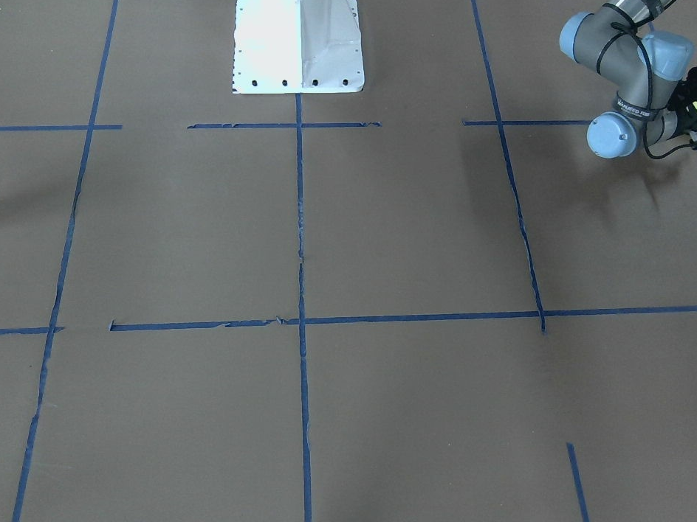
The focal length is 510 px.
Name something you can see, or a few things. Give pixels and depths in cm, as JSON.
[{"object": "white pedestal column with base", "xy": [285, 42], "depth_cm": 100.0}]
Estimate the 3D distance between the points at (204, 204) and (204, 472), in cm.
44.8
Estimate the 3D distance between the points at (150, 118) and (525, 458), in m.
0.887
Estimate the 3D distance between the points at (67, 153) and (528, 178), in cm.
86.8
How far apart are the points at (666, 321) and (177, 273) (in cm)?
82.9
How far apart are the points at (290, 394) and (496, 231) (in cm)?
46.6
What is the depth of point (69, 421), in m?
0.756
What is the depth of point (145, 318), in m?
0.824
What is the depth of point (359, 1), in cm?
112.9
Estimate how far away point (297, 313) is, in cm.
84.2
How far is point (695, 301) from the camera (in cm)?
88.3
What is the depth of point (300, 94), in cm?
102.2
